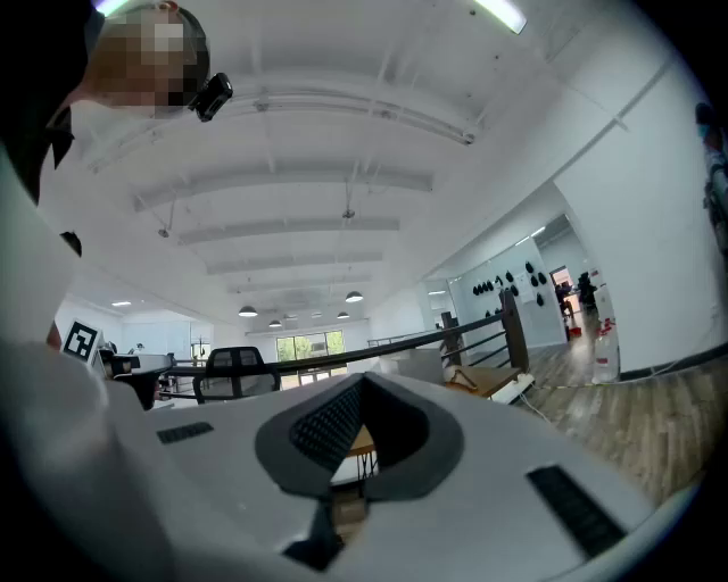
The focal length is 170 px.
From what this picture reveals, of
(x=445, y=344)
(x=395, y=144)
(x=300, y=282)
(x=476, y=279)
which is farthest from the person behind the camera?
(x=300, y=282)

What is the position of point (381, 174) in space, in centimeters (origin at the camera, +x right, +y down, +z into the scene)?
(30.6, -199.3, 269.2)

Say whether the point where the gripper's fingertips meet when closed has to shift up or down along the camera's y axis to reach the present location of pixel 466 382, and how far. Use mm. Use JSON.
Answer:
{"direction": "down", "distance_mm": 480}

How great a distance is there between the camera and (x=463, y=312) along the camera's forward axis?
4.678m

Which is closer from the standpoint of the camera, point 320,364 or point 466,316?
point 320,364

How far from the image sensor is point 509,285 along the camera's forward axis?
3.396m

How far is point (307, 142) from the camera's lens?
1.902 metres

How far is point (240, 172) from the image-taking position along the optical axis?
1999 mm

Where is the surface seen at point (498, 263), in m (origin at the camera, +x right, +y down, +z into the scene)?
(3.350, -0.602, 3.601)

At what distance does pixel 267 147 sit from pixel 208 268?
424.5 centimetres

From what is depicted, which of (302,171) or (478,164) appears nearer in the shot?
(478,164)

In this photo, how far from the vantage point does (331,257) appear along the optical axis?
516.0 cm

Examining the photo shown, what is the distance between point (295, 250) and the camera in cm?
455.0

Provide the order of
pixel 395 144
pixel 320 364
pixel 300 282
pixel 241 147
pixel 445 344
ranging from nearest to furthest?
1. pixel 320 364
2. pixel 241 147
3. pixel 395 144
4. pixel 445 344
5. pixel 300 282

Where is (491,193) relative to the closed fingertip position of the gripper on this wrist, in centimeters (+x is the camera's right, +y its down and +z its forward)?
(175.5, -133.5, 174.2)

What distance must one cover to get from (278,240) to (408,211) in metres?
3.284

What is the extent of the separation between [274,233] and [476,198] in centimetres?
390.0

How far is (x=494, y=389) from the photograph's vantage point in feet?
2.024

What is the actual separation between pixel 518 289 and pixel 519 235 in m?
1.217

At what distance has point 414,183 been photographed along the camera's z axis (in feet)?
9.466

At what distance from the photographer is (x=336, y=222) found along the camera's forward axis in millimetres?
3836

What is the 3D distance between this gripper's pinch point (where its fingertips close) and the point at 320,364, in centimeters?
120.4

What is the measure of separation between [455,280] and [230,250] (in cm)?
659.9

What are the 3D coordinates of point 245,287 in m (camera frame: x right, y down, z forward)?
(-4.166, -0.008, 5.287)

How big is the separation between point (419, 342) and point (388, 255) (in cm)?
406.5

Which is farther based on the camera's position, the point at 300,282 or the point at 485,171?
the point at 300,282

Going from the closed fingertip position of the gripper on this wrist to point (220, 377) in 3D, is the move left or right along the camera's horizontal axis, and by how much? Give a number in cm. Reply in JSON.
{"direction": "left", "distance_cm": 83.6}
